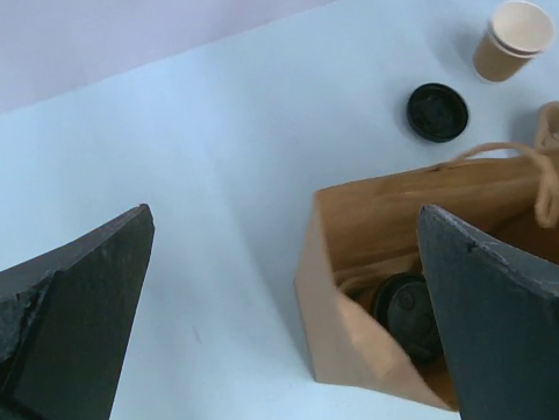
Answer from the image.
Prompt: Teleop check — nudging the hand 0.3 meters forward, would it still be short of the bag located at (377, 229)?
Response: No.

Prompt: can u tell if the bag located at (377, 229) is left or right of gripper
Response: right

